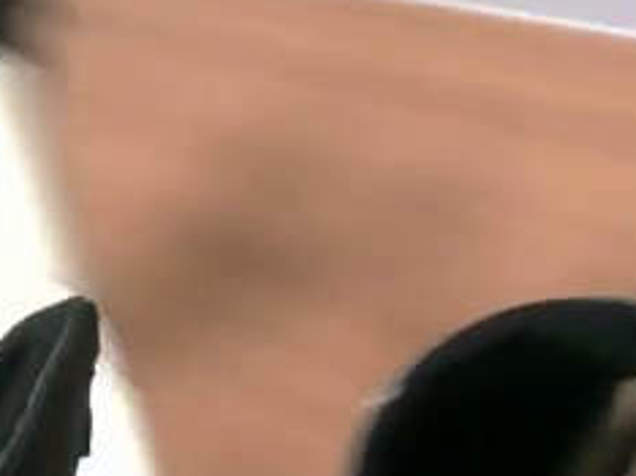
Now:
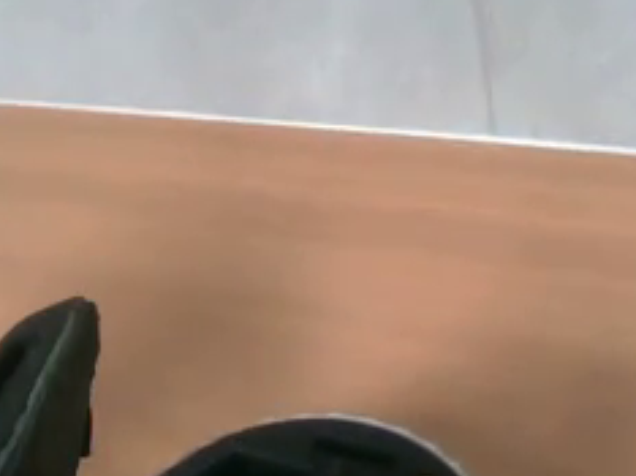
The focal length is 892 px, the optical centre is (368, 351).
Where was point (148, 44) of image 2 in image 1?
out of view
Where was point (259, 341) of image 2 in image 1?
[450, 233]
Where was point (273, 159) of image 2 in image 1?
[470, 47]
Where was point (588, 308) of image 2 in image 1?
out of view
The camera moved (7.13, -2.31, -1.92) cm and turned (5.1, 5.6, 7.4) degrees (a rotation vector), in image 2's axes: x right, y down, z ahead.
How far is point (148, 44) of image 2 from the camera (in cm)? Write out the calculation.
Same point in image 1: out of view, so can't triangulate
Estimated depth: about 83.3 cm
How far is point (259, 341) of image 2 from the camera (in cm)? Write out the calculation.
Same point in image 1: (450, 233)
Lens distortion: small
Without the rotation = (450, 233) rotated by (-5.1, -5.6, -7.4) degrees = (352, 309)
Parallax in x = 352 - 259 = 93 px
Pixels from centre = 352 - 368 = -16 px
Depth = (focal length * move right - pixels from centre * move ahead) / parallax = (892 * 7.13 - (-16) * (-1.92)) / 93 = (6359.96 - 30.72) / 93 = 6329.24 / 93 = 68.1 cm
